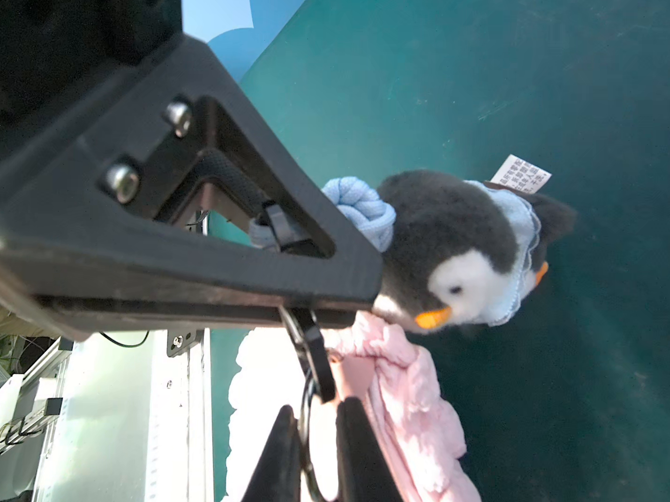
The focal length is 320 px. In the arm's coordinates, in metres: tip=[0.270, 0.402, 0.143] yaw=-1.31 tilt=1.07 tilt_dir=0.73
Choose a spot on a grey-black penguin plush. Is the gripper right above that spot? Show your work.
Grey-black penguin plush: at (465, 262)
Where the gripper would land: (381, 422)
Gap right in the picture ≈ 0.048 m
Gap up in the picture ≈ 0.046 m
Picture right, in the arm's axes = (cos(yaw), sin(yaw)) = (cos(-1.31), sin(-1.31)) = (0.258, -0.966)
Picture up, in the arm's axes = (-sin(yaw), cos(yaw)) = (0.966, 0.258)
Move = gap right × picture right + gap up × picture up = 0.048 × (0.258, -0.966) + 0.046 × (0.966, 0.258) = (0.057, -0.035) m
New position = tip + move = (0.270, 0.402) + (0.057, -0.035) = (0.327, 0.367) m
Length of the move = √(0.057² + (-0.035)²) = 0.067 m
Lined up (within 0.02 m)? 0.067 ≥ 0.02, so no
